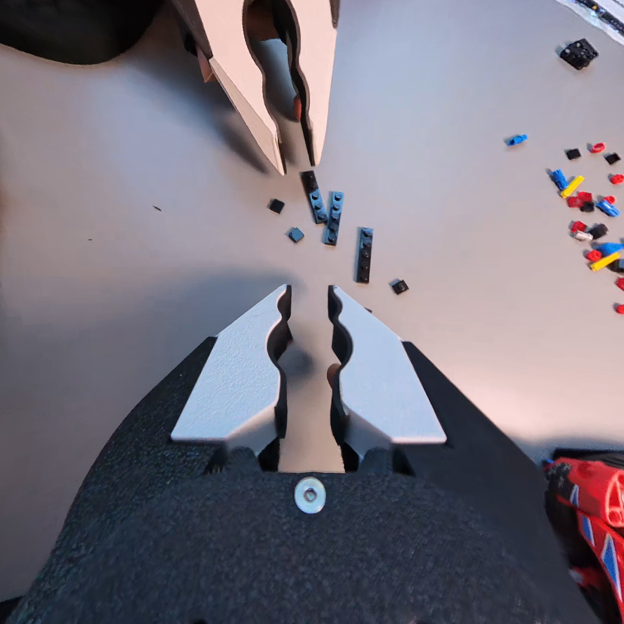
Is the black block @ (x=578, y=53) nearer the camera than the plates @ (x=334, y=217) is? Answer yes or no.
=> no
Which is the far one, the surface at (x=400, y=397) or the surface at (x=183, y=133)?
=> the surface at (x=183, y=133)
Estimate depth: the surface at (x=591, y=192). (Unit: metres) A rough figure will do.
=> 0.21 metres
